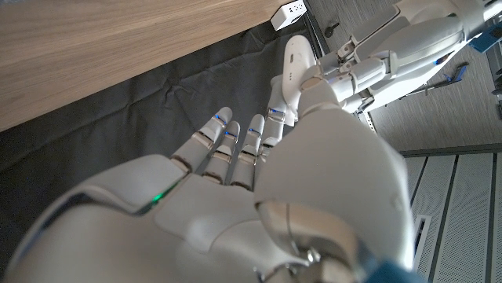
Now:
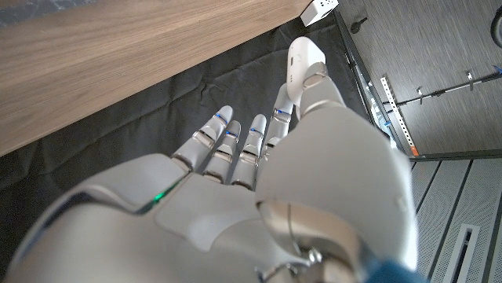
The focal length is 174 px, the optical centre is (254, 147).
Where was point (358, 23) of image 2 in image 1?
[331, 28]
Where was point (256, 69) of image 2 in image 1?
[225, 71]
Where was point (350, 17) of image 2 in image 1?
[324, 22]
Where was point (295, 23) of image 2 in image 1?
[266, 26]
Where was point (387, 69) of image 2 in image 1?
hidden
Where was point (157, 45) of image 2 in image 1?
[107, 47]
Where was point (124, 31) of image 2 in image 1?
[62, 32]
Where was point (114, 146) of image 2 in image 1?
[63, 153]
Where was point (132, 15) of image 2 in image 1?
[70, 16]
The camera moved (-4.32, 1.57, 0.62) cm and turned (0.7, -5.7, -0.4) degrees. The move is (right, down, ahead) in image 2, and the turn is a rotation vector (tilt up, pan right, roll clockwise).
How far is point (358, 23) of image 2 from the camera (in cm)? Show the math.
Match in image 1: (331, 28)
Lens distortion: small, but non-square pixels can throw off triangulation
Estimated depth ≈ 165.7 cm
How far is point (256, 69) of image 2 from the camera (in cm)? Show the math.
Match in image 1: (225, 71)
Lens distortion: small, but non-square pixels can throw off triangulation
Estimated depth ≈ 60.8 cm
